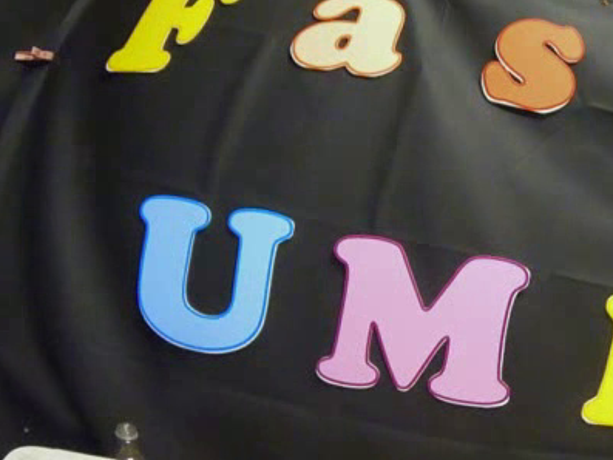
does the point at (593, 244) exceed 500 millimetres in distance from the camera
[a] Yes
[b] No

[a] Yes

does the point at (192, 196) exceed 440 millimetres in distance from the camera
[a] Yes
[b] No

[a] Yes

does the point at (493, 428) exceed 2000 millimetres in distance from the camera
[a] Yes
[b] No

[b] No

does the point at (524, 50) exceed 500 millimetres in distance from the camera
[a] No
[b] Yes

[b] Yes

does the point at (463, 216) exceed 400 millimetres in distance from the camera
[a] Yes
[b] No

[a] Yes

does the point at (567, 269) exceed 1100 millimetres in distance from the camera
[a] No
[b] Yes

[a] No

